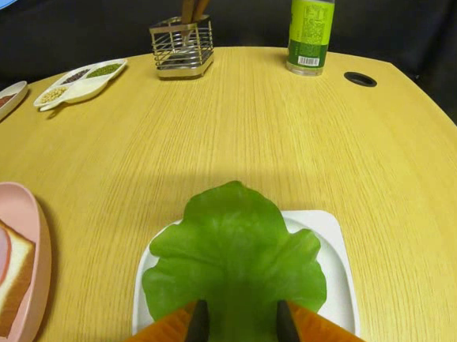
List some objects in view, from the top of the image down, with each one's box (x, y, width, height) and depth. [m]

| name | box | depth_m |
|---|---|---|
| metal wire basket | [149, 15, 64, 63] | 0.311 |
| white divided dish | [32, 58, 95, 53] | 0.335 |
| white plate | [132, 210, 228, 126] | 0.141 |

